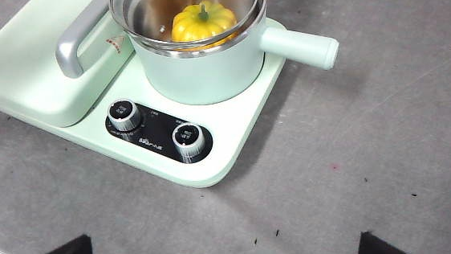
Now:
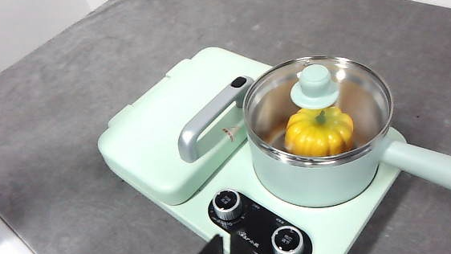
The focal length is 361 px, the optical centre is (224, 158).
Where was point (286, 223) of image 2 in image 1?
[184, 122]
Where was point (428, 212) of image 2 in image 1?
[313, 95]
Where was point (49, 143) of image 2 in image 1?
out of view
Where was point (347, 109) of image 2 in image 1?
[229, 5]
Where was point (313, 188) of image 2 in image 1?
[204, 82]
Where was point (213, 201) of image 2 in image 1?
[108, 114]
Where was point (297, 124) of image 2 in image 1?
[181, 22]
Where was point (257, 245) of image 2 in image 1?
[160, 148]
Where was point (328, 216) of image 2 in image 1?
[224, 109]
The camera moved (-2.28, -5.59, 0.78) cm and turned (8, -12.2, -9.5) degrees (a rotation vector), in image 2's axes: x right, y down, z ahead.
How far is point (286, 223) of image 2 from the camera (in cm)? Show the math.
Match in image 1: (184, 122)
Lens distortion: small
With the camera's turn undone = (184, 122) rotated by (-8, 12.2, 9.5) degrees = (263, 173)
Shift in y = 173 - 223 = -50 px
Pixels from centre = 173 - 158 = 15 px
Depth = (focal length * move down - pixels from centre * move ahead) / shift = (361 * (-5.59) - 15 * 0.78) / (-50) = (-2017.99 - 11.7) / (-50) = -2029.69 / (-50) = 40.6 cm
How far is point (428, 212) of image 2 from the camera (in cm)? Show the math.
Match in image 1: (313, 95)
Lens distortion: small
With the camera's turn undone = (313, 95) rotated by (-8, 12.2, 9.5) degrees = (404, 166)
Shift in y = 166 - 212 = -46 px
Pixels from centre = 166 - 158 = 8 px
Depth = (focal length * move down - pixels from centre * move ahead) / shift = (361 * (-5.59) - 8 * 0.78) / (-46) = (-2017.99 - 6.24) / (-46) = -2024.23 / (-46) = 44.0 cm
